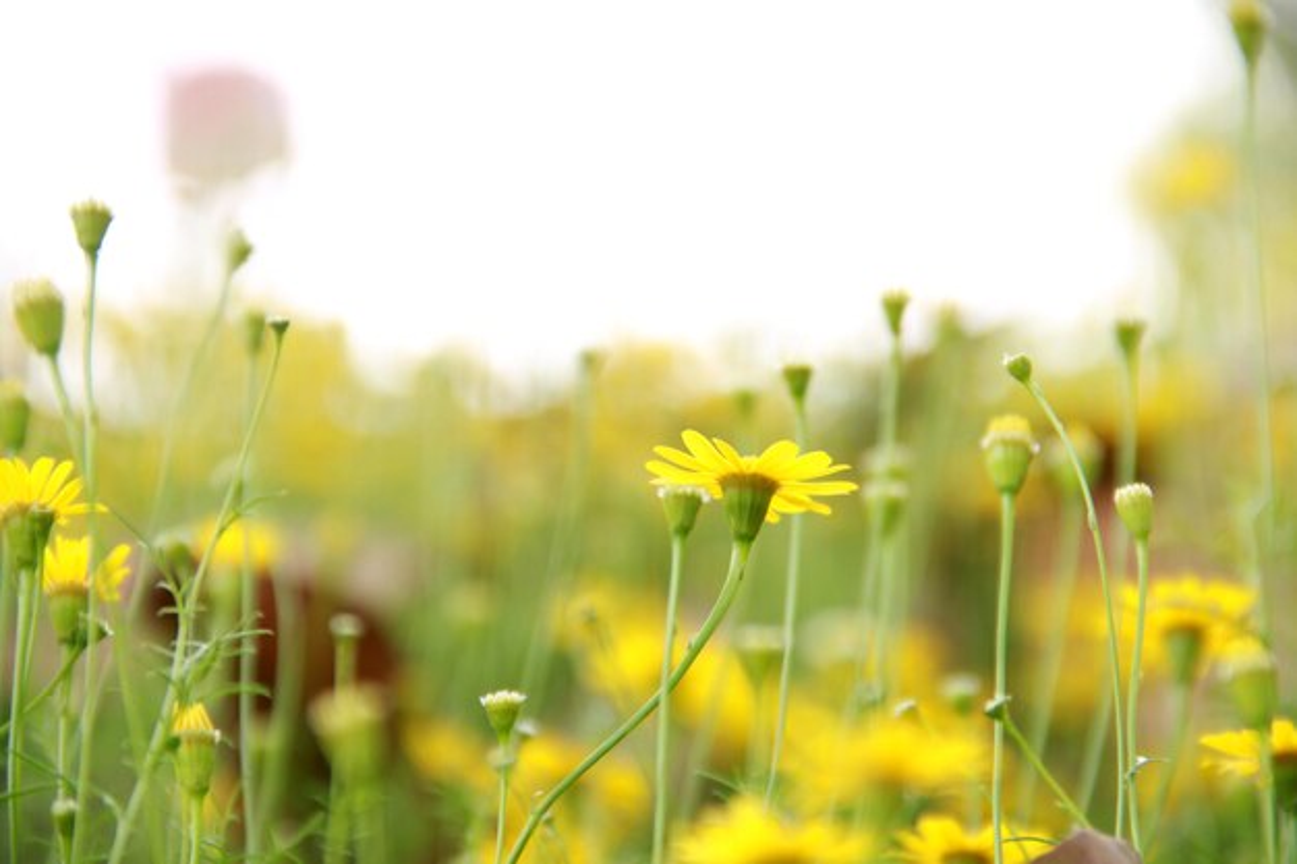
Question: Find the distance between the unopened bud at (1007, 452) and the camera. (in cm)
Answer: About 34.0cm

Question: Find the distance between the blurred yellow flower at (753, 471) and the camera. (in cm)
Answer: About 31.1cm

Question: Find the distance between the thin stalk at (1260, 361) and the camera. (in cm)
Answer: About 38.4cm

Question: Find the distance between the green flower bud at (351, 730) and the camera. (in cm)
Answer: About 38.1cm

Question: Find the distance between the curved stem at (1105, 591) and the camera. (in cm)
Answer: About 30.7cm

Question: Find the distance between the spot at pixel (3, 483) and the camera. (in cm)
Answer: About 30.8cm

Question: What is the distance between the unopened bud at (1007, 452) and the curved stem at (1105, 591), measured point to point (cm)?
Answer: About 3.7cm

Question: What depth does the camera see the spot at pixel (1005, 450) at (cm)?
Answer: About 34.0cm

